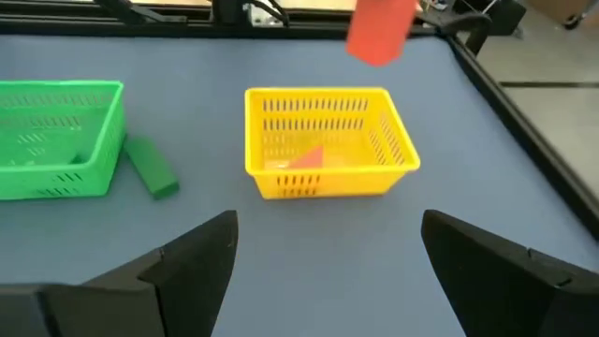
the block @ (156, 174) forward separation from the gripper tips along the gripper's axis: 17 centimeters.
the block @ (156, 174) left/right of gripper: Left.
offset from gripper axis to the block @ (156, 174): Left: 14 centimeters, then down: 5 centimeters.
